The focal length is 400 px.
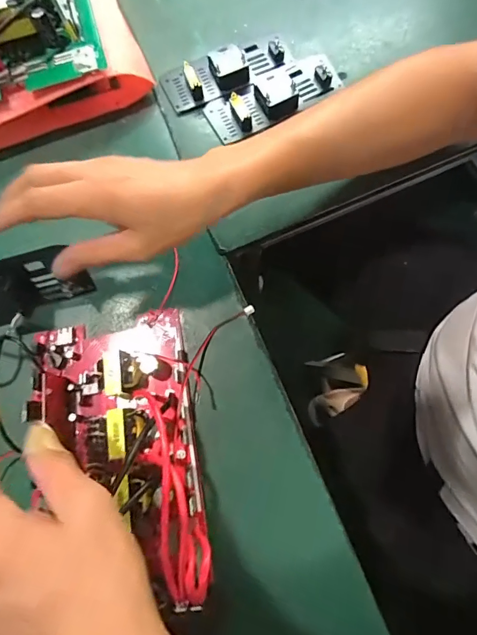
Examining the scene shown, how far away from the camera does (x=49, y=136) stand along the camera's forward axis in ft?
1.301

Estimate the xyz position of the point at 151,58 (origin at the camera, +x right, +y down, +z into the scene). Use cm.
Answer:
(-10.1, -30.4, 41.2)

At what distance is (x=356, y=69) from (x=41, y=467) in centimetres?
44.8

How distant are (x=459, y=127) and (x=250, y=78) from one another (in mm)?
220

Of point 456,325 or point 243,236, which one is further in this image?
point 456,325

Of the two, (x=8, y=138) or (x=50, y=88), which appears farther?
(x=8, y=138)

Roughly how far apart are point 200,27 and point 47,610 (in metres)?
0.495

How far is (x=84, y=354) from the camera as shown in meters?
0.361

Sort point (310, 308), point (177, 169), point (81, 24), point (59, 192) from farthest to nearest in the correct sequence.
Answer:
point (310, 308) → point (81, 24) → point (177, 169) → point (59, 192)

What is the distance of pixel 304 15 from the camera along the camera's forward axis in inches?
15.83

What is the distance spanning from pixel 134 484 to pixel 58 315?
158mm

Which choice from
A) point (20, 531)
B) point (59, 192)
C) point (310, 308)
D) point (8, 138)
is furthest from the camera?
point (310, 308)

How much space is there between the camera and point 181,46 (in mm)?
407

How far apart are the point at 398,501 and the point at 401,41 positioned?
530 mm

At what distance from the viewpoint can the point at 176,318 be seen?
0.368m

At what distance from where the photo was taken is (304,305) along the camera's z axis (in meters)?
0.501

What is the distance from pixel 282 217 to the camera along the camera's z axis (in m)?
0.374

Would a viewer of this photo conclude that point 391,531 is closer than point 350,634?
No

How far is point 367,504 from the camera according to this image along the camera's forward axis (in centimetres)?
52.3

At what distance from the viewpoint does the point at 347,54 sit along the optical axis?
1.293 feet

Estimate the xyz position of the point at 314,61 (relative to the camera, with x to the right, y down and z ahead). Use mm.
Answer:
(82, -276, 384)

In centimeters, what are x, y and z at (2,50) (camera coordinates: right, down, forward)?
(-23.0, -26.1, 33.9)

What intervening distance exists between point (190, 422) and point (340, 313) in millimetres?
238
